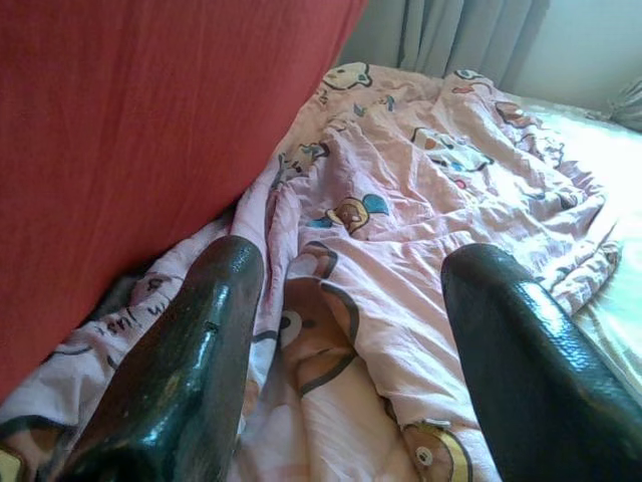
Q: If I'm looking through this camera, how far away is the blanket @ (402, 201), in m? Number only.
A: 0.690
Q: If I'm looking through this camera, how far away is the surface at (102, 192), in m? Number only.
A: 0.217
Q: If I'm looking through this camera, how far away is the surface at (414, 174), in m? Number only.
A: 0.758
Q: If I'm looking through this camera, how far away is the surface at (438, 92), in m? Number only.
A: 1.123
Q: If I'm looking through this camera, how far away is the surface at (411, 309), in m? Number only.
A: 0.432
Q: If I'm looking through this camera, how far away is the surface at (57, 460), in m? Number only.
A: 0.279
